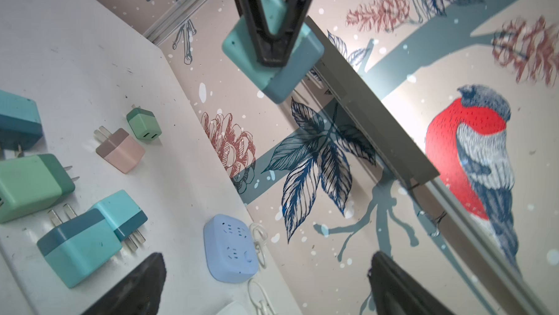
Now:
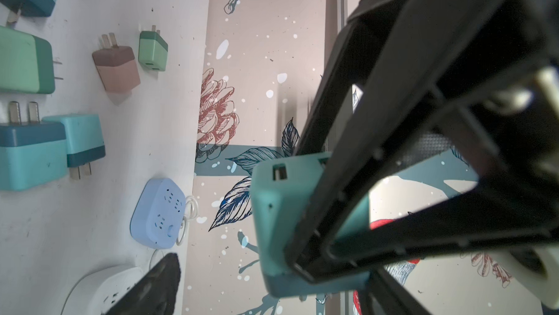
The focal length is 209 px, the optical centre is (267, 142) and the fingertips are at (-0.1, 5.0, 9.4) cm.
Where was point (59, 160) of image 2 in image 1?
[108, 236]
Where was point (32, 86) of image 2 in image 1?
[55, 190]
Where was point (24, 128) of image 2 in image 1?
[66, 223]
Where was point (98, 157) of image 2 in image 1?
[143, 222]
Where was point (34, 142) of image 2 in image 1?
[80, 230]
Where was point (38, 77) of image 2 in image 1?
[56, 182]
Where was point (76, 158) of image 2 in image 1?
[123, 230]
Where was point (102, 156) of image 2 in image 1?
[145, 220]
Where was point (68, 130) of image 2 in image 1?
[104, 211]
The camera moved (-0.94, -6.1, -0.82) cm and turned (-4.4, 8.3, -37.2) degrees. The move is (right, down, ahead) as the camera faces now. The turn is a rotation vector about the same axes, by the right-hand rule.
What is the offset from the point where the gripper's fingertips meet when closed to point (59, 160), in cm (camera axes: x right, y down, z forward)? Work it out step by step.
In image 1: (108, 236)
Lens distortion: small
Without the rotation = (108, 236) rotated by (4.4, -8.3, 37.2) degrees = (33, 91)
Shift in y = 91 - 160 = -69 px
Pixels from centre = 91 - 142 = -51 px
Depth = (focal length * move down - pixels from centre * move ahead) / shift = (209 * (-6.1) - (-51) * (-0.82)) / (-69) = (-1274.9 - 41.82) / (-69) = -1316.72 / (-69) = 19.1 cm
Right of the camera ≈ -19.2 cm
Down from the camera ≈ 1.5 cm
From the fingertips = (right, down, depth) - fingertips = (-19.2, 1.5, 19.1) - (-0.1, 5.0, 9.4) = (-19.1, -3.5, 9.7) cm
Between the fingers? no
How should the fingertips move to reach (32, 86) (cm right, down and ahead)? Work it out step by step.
In image 1: (55, 190)
Lens distortion: small, but non-square pixels can throw off triangulation
Depth by eye ≈ 15.8 cm
Right of the camera ≈ -17.9 cm
Down from the camera ≈ -4.0 cm
From the fingertips = (right, down, depth) - fingertips = (-17.9, -4.0, 15.8) - (-0.1, 5.0, 9.4) = (-17.8, -9.0, 6.4) cm
Between the fingers? no
